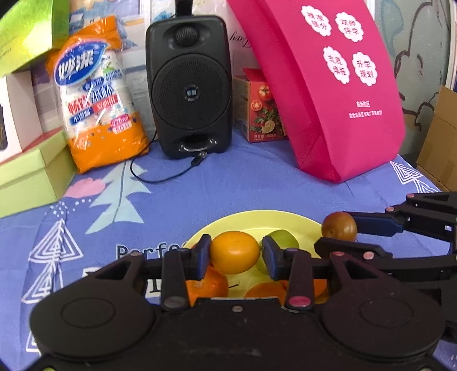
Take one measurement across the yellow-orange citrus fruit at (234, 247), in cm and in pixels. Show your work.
Real size ≈ 2.9 cm
Endpoints: (233, 231), (236, 274)
Apparent size = sqrt((236 - 233)^2 + (274 - 231)^2) = 43 px
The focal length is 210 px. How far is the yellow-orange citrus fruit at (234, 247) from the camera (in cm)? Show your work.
Depth = focal length * real size / apparent size = 210 * 2.9 / 43 = 14.2 cm
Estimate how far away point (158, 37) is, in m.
0.231
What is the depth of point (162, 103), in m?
0.284
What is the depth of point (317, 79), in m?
0.260
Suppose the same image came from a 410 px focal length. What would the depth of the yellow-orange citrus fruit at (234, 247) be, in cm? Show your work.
Depth = focal length * real size / apparent size = 410 * 2.9 / 43 = 27.7 cm
